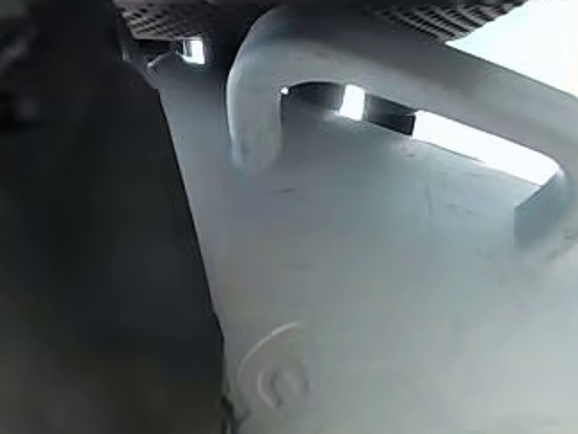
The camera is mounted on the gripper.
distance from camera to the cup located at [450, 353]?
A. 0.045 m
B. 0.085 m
B
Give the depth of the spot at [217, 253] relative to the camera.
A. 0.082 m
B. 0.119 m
A
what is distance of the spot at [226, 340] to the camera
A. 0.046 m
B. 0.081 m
B
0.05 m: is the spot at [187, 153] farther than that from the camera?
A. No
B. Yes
B
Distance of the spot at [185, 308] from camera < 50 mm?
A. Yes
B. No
B
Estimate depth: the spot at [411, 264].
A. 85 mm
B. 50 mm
A
